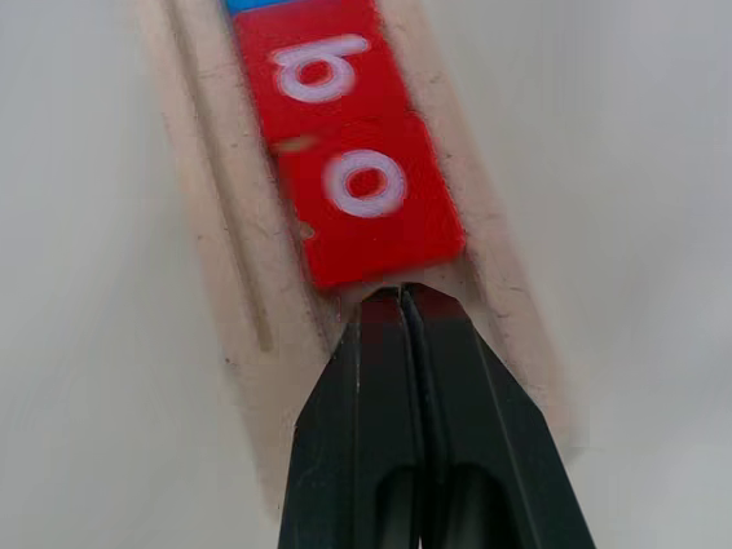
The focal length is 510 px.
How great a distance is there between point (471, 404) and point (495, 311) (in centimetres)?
4.3

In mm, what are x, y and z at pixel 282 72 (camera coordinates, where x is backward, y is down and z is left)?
(-105, -42, 17)

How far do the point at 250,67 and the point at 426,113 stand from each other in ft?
0.126

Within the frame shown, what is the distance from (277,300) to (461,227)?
3.8 cm

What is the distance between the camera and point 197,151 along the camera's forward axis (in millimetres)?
108

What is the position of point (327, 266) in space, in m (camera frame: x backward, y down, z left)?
(-0.096, -0.002, 0.007)

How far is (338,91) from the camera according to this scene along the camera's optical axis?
4.12 inches

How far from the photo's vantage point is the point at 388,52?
0.107m

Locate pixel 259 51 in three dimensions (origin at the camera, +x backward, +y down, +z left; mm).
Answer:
(-106, -47, 22)

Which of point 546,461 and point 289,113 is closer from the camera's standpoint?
point 546,461

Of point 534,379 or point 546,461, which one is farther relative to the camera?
point 534,379

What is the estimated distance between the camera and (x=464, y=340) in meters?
0.072

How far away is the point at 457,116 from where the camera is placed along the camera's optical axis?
4.49 inches

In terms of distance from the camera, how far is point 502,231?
107 millimetres

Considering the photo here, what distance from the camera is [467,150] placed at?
0.367ft

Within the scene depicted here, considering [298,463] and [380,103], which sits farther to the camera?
[380,103]

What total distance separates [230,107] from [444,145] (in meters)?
0.047

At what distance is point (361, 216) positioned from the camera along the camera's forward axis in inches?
3.88

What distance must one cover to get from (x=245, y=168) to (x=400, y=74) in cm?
3.9

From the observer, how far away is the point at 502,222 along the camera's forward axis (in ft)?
0.362
